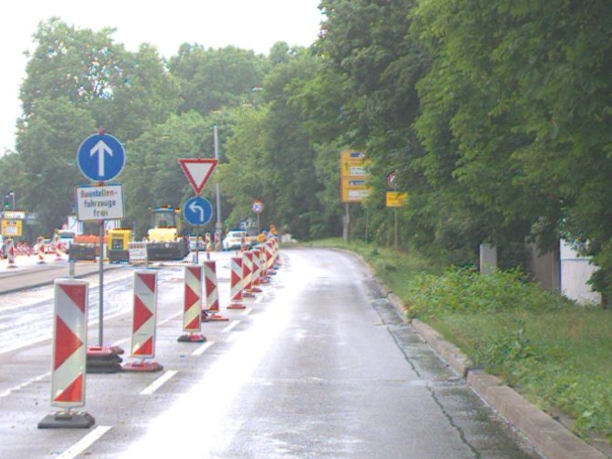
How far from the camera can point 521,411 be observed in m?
28.8

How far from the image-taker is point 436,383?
34.5 metres

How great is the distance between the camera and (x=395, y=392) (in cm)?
3239

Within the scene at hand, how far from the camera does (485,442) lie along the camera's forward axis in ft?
81.2
